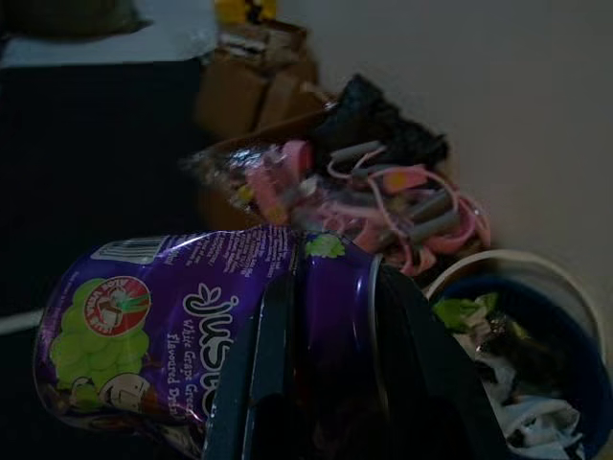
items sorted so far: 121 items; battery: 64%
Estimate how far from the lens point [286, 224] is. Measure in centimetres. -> About 73.4 centimeters
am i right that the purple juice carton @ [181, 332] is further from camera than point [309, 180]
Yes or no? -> No
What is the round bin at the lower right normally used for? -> Holding trash
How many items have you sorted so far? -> I have sorted 121 items so far.
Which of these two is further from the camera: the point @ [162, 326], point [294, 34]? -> Point [294, 34]
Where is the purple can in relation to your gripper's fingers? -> The purple can is between the gripper's fingers.
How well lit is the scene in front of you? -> Dim and dark
